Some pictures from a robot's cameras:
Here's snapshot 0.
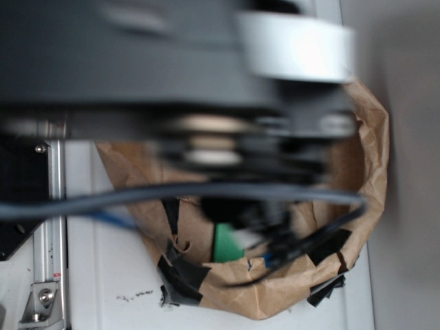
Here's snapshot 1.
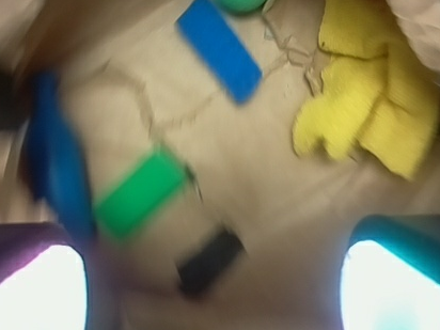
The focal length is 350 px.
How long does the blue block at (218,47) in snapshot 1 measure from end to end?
Roughly 6.8 centimeters.
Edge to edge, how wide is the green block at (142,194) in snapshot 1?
Roughly 2.9 centimeters.
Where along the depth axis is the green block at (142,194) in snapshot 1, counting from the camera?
Roughly 22.3 centimeters.
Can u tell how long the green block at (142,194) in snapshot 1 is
Roughly 6.7 centimeters.
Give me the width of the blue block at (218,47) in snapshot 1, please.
Roughly 2.7 centimeters.
